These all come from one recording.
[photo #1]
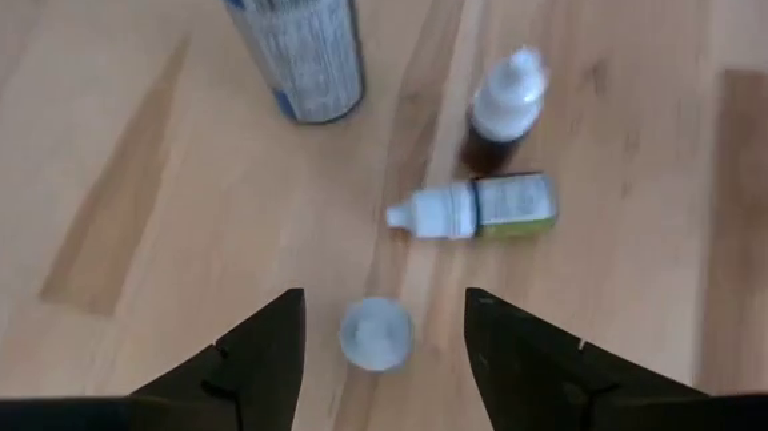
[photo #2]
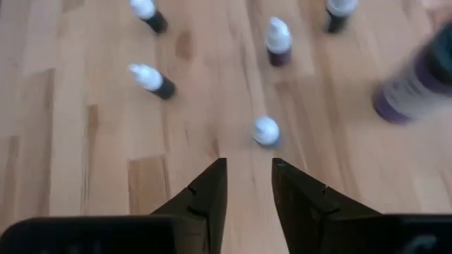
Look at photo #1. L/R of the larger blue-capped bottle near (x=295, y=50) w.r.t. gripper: left
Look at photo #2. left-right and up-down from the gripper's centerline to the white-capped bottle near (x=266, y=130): right by 0.014 meters, then up by 0.003 meters
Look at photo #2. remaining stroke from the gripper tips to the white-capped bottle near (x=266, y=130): 0.038 meters
